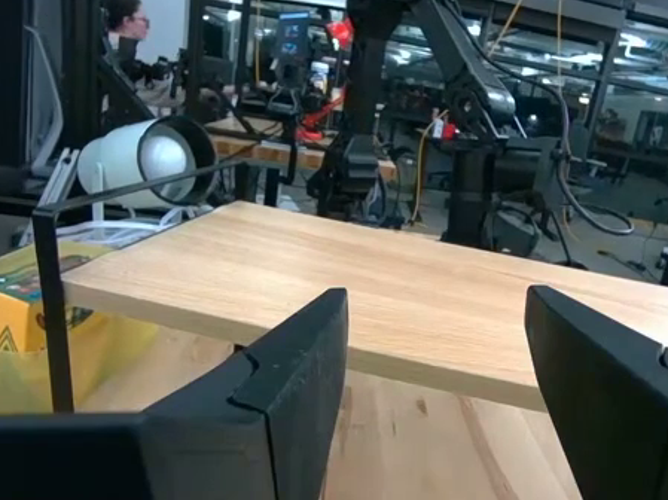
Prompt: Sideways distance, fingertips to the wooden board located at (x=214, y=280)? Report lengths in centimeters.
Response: Left by 11.2cm.

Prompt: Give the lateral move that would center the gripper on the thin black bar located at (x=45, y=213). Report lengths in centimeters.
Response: Left by 17.6cm.

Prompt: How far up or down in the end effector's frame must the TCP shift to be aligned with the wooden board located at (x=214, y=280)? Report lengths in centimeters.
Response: Down by 6.0cm.

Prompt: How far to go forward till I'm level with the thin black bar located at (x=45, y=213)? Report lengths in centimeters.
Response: 11.7cm.

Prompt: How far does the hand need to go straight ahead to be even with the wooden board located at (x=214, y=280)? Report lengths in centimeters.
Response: 14.2cm.

